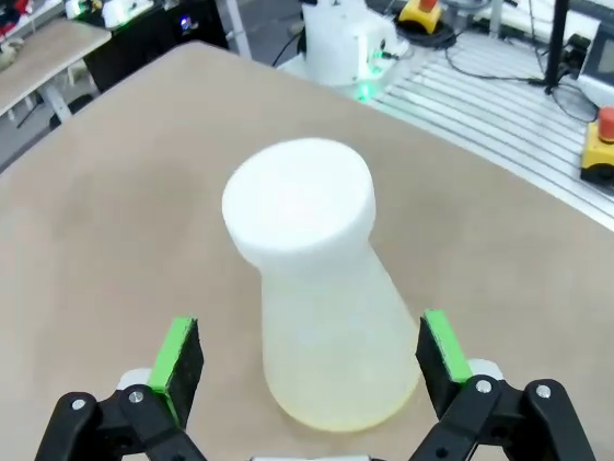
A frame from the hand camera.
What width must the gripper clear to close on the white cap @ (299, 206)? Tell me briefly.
The real width of the white cap @ (299, 206) is roughly 49 mm.
